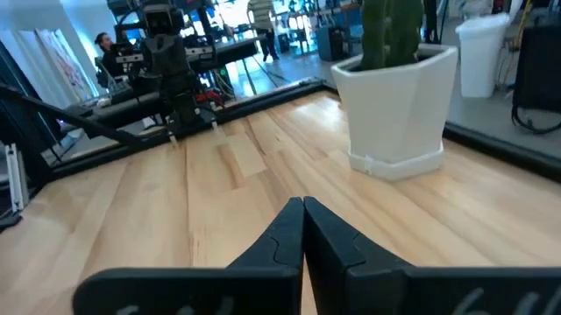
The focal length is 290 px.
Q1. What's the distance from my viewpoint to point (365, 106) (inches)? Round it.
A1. 13 inches, roughly.

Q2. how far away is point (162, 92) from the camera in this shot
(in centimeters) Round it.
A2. About 66 centimeters.

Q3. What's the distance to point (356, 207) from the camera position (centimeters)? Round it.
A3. Maybe 34 centimeters.

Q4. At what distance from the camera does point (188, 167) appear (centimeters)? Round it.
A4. Depth: 55 centimeters.

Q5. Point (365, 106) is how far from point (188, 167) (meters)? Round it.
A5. Around 0.36 meters.

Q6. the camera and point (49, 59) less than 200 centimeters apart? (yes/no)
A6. No.

